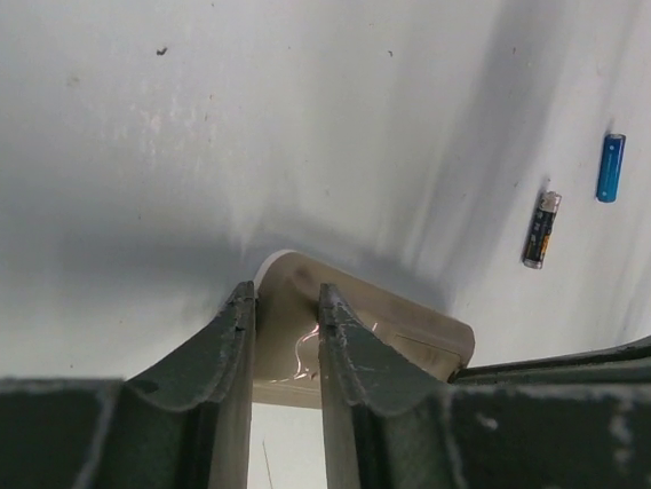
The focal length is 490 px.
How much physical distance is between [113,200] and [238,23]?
56 mm

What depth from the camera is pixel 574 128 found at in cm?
27.5

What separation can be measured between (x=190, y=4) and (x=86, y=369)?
97 mm

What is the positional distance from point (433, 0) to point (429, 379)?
0.139 meters

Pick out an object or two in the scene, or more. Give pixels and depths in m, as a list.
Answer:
- bench [36, 132]: 0.102 m

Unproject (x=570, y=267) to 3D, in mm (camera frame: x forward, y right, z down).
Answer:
(338, 163, 15)

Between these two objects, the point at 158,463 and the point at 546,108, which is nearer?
the point at 158,463

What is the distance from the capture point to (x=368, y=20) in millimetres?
153

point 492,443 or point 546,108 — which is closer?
point 492,443

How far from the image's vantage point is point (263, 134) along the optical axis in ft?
0.463

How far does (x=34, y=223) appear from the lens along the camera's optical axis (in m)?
0.107

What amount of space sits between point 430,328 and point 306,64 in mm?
114

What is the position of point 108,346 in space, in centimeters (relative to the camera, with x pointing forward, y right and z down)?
(12.9, -5.9, 2.7)

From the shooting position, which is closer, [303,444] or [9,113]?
[9,113]

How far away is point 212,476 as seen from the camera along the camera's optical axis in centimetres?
6.7

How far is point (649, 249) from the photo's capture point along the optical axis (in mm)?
450

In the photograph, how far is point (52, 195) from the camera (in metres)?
0.108

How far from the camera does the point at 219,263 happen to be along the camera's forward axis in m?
0.145
